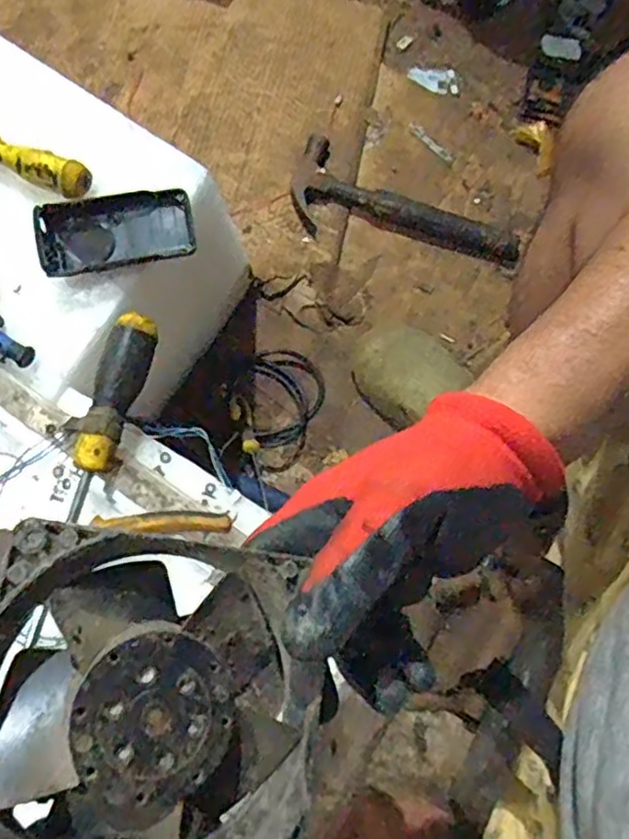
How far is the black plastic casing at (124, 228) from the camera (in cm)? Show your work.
Edges: (35, 244), (193, 222)
True size ≈ 12.6 cm
Apparent size = √((193 − 35)² + (244 − 222)²) = 160 px
Focal length ≈ 650 px
Depth = focal length × true size ÷ apparent size = 650 × 12.6 ÷ 160 = 51.2 cm
